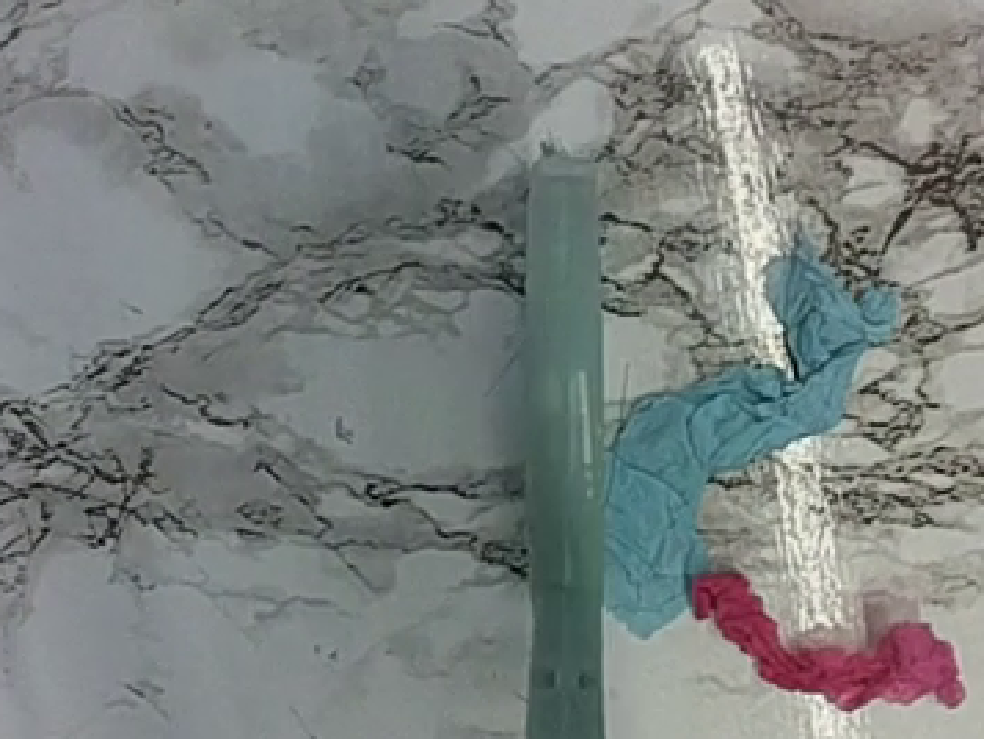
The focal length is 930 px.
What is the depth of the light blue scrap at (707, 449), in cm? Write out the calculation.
True size ≈ 10.2 cm
Edge pixels: (606, 575), (842, 283)
Size in the image = √((842 - 606)² + (575 - 283)²) = 375 px
Distance = focal length × true size / size in the image = 930 × 10.2 / 375 = 25.3 cm
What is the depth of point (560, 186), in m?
0.250
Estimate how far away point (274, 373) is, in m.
0.256
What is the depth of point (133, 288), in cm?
25.9
